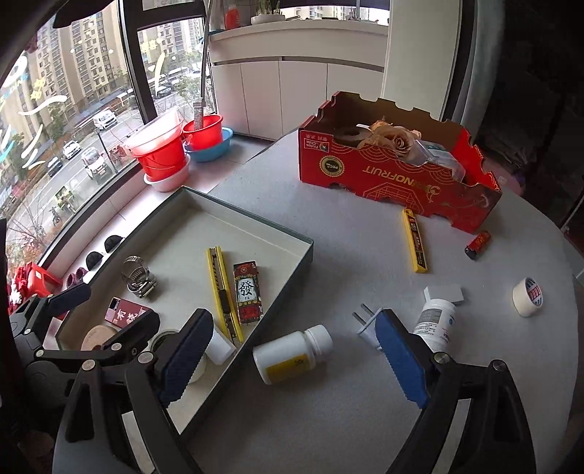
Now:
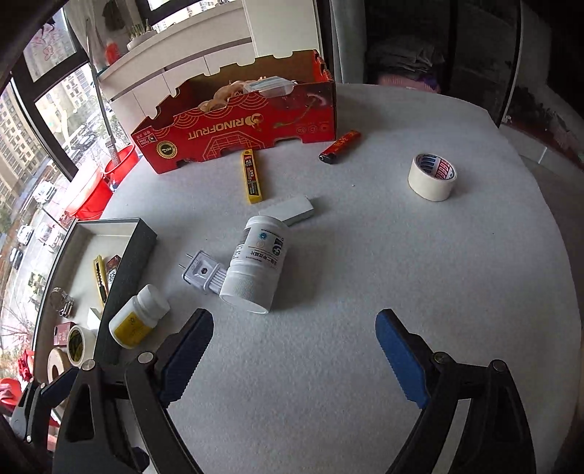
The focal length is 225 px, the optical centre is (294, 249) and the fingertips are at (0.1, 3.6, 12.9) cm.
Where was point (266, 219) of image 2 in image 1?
[451, 306]
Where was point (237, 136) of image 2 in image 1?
[408, 194]
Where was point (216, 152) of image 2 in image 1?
[379, 196]
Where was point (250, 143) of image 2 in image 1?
[413, 205]
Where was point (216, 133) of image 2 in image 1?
[393, 181]
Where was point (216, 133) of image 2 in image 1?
[392, 181]
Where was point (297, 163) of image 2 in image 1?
[445, 245]
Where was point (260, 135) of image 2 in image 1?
[426, 204]
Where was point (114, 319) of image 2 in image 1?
[265, 350]
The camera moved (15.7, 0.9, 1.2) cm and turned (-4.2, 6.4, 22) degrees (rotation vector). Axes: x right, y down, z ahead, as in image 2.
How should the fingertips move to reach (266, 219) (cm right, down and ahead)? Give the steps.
Match in image 1: (451, 306)
Lens distortion: too large to triangulate
Estimated depth ≈ 17.3 cm
Right of the camera = (x − centre x) × depth / focal length = (266 − 294) × 17.3 / 225 = -2.2 cm
Down from the camera = (y − centre y) × depth / focal length = (219 − 249) × 17.3 / 225 = -2.3 cm
Offset = (right, down, depth) − fingertips = (-2.2, -2.3, 17.3) − (0.1, 3.6, 12.9) = (-2.3, -5.9, 4.4) cm
Between the fingers? no
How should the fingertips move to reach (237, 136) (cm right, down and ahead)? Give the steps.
Match in image 1: (408, 194)
Lens distortion: too large to triangulate
Estimated depth ≈ 26.5 cm
Right of the camera ≈ -7.6 cm
Down from the camera ≈ -15.0 cm
Offset = (right, down, depth) − fingertips = (-7.6, -15.0, 26.5) − (0.1, 3.6, 12.9) = (-7.7, -18.6, 13.6) cm
Between the fingers? no
